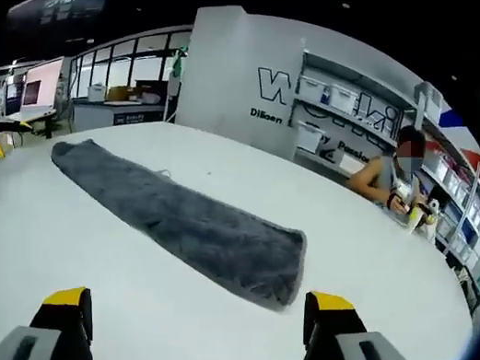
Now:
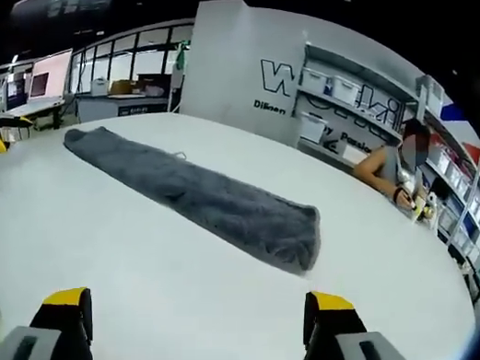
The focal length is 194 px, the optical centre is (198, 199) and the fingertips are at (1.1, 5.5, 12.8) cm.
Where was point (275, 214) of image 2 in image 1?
[258, 242]
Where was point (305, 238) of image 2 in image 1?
[286, 271]
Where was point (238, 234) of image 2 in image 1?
[213, 267]
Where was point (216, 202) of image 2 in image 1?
[193, 230]
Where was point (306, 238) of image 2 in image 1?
[287, 272]
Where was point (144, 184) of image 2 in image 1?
[122, 208]
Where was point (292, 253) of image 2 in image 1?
[269, 290]
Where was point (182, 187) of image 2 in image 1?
[159, 214]
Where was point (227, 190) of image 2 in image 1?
[209, 215]
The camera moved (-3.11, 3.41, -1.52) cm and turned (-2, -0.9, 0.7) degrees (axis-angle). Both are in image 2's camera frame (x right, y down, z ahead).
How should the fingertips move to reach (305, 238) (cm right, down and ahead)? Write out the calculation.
Match in image 1: (286, 271)
Lens distortion: too large to triangulate
Depth ~ 25.6 cm
Right of the camera ~ 15.9 cm
Down from the camera ~ 5.8 cm
Offset = (right, down, depth) - fingertips = (15.9, 5.8, 25.6) - (1.1, 5.5, 12.8) = (14.8, 0.3, 12.8) cm
Is that point where the fingertips would close? no
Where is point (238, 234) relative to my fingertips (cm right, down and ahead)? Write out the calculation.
Match in image 1: (213, 267)
Lens distortion: too large to triangulate
Depth ~ 27.8 cm
Right of the camera = (x - centre x) * depth / focal length = (238 - 198) * 27.8 / 194 = 5.7 cm
Down from the camera = (y - centre y) * depth / focal length = (234 - 199) * 27.8 / 194 = 5.0 cm
Offset = (right, down, depth) - fingertips = (5.7, 5.0, 27.8) - (1.1, 5.5, 12.8) = (4.6, -0.5, 15.0) cm
Is that point where the fingertips would close? no
